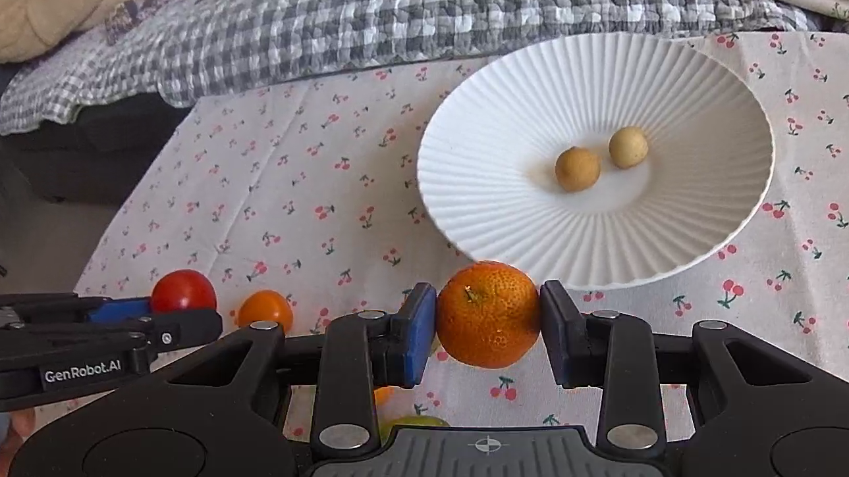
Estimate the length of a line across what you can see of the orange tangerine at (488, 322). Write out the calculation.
Physical size ≈ 3.1 cm
Opposite edges: (488, 261), (488, 369)
Size in pixels = 369 - 261 = 108 px
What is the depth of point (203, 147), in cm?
45.6
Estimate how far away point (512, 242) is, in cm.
25.7
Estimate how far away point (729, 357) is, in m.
0.073
